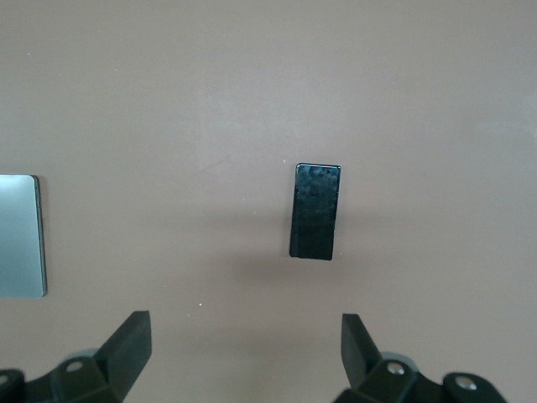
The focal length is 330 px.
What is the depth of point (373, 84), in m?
0.519
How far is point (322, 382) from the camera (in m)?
0.580
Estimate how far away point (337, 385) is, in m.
0.580
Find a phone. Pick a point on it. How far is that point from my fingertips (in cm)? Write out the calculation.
Where the fingertips would meet: pixel (249, 321), depth ≈ 16.4 cm
Phone: pixel (315, 180), depth ≈ 53.2 cm
Forward = object depth − fingertip depth = 53.2 − 16.4 = 36.8 cm
Right of the fingertips ≈ 8.5 cm
Down from the fingertips ≈ -9.5 cm
Straight-line distance = √(forward² + right² + down²) = √(36.8² + 8.5² + (-9.5)²) = 38.9 cm
